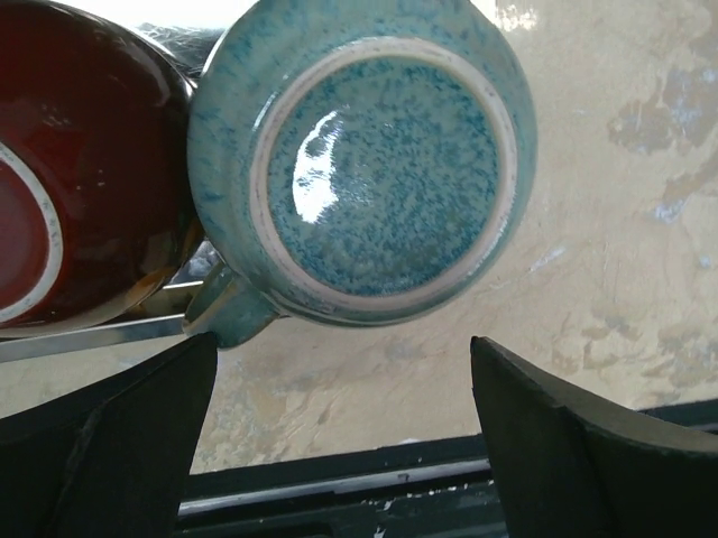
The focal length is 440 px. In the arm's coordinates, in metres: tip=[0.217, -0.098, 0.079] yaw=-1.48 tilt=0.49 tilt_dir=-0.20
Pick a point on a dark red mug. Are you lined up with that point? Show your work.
Dark red mug: at (67, 168)
Spot straight below the gripper: (325, 269)
Error right in the picture ≈ -0.069 m
Error up in the picture ≈ 0.060 m
Picture right, in the arm's axes = (cos(yaw), sin(yaw)) = (cos(-1.48), sin(-1.48)) = (0.091, -0.996)
Picture up, in the arm's axes = (-sin(yaw), cos(yaw)) = (0.996, 0.091)
Move = error right × picture right + error up × picture up = -0.069 × (0.091, -0.996) + 0.060 × (0.996, 0.091) = (0.053, 0.074) m
Target = tip + move = (0.217, -0.098) + (0.053, 0.074) = (0.270, -0.024) m
Length of the move = √(0.053² + 0.074²) = 0.091 m
Lined up (within 0.02 m)? 0.091 ≥ 0.02, so no
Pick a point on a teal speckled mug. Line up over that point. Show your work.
Teal speckled mug: at (381, 168)
Spot straight below the gripper: (325, 269)
Error right in the picture ≈ 0.009 m
Error up in the picture ≈ 0.060 m
Picture right, in the arm's axes = (cos(yaw), sin(yaw)) = (cos(-1.48), sin(-1.48)) = (0.091, -0.996)
Picture up, in the arm's axes = (-sin(yaw), cos(yaw)) = (0.996, 0.091)
Move = error right × picture right + error up × picture up = 0.009 × (0.091, -0.996) + 0.060 × (0.996, 0.091) = (0.061, -0.004) m
Target = tip + move = (0.217, -0.098) + (0.061, -0.004) = (0.278, -0.102) m
Length of the move = √(0.061² + (-0.004)²) = 0.061 m
Lined up before the move (within 0.02 m)? 0.061 ≥ 0.02, so no
